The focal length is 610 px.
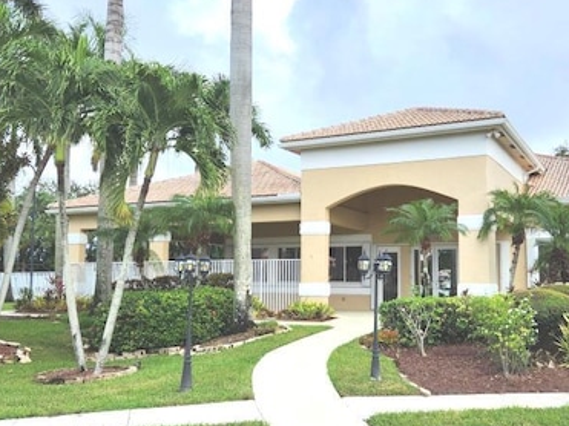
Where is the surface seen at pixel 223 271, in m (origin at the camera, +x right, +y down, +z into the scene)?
(-2.20, 2.15, 22.46)

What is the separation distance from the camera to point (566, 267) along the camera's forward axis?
1711 cm

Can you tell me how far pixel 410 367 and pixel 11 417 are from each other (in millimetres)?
6275

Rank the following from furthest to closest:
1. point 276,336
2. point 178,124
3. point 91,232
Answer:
point 91,232 > point 276,336 > point 178,124

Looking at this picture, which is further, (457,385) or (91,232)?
(91,232)

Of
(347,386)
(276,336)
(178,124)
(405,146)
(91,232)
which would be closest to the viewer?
(347,386)

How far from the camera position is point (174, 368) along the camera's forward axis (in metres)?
10.4

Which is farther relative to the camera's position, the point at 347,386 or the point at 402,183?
the point at 402,183

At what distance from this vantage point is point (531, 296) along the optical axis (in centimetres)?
1190

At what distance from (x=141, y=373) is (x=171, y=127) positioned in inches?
160

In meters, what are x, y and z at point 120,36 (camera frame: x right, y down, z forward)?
(-4.38, -4.75, 16.92)

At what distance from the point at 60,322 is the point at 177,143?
36.3 feet

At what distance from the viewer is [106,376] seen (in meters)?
10.1

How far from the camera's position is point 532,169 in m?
22.8

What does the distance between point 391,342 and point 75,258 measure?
20.6m

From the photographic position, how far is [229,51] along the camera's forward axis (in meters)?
15.2

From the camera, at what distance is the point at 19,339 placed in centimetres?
1582

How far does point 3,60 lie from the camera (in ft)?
33.4

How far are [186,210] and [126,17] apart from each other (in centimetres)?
585

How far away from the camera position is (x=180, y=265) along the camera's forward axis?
9.71 meters

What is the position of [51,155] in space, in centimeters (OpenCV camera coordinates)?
(-450, -111, 1227)

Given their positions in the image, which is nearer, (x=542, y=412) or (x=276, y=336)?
(x=542, y=412)

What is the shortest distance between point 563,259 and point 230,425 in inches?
526
